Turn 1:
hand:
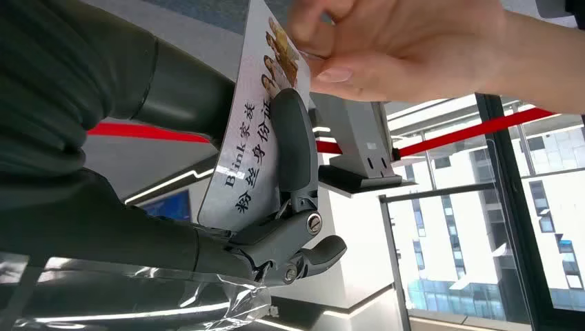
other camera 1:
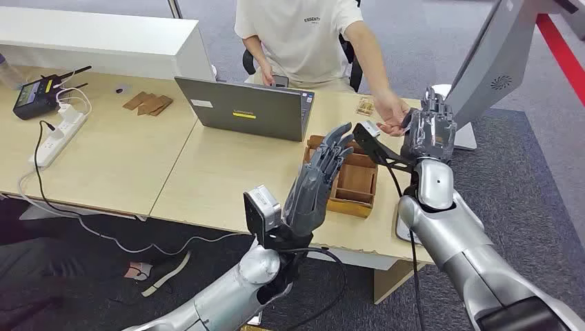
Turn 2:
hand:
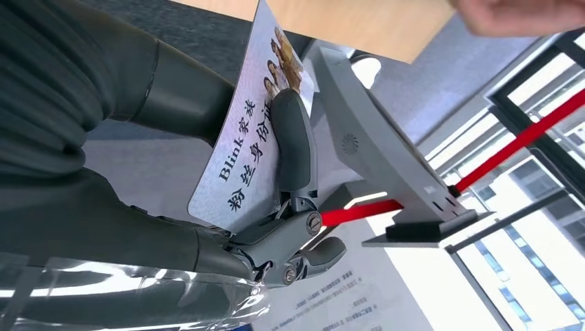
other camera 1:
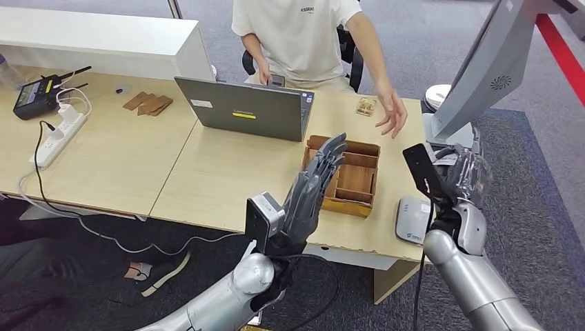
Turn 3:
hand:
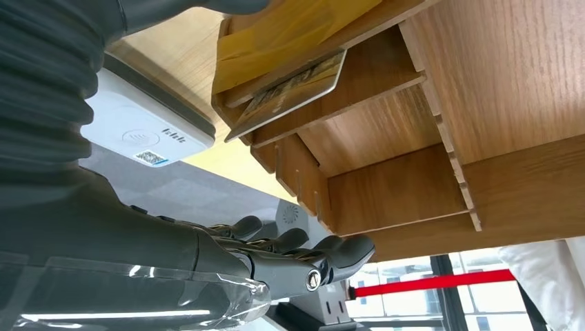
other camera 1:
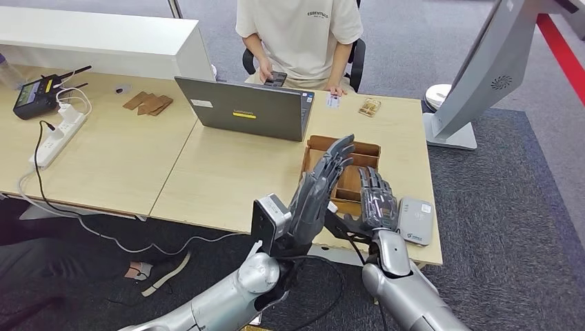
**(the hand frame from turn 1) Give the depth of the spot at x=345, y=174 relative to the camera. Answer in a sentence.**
It's 1.20 metres away.

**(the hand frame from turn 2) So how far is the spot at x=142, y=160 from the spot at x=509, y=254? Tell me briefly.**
Just about 3.86 metres.

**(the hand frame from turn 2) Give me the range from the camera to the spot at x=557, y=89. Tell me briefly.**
3.00 metres from the camera.

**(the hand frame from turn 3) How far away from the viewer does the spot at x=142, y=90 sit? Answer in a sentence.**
The spot at x=142, y=90 sits about 0.22 metres away.

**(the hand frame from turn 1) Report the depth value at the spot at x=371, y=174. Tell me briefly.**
Roughly 1.17 metres.

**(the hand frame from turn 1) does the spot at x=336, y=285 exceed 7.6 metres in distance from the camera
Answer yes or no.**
no

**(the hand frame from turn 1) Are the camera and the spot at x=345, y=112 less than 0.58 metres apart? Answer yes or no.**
no

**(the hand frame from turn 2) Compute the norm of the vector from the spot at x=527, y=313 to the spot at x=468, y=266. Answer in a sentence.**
It comes to 0.70 metres.

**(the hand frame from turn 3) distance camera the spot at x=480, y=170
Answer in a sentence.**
I'd estimate 0.21 metres.

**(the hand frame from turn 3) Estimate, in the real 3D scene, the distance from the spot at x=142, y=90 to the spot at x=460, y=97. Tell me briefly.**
Somewhere around 0.22 metres.

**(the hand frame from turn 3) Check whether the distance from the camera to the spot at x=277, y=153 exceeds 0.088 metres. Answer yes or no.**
yes

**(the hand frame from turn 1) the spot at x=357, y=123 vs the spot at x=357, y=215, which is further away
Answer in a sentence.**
The spot at x=357, y=215 is more distant.

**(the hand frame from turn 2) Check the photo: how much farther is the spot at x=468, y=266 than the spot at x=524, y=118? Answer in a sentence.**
The spot at x=468, y=266 is farther by 0.55 metres.

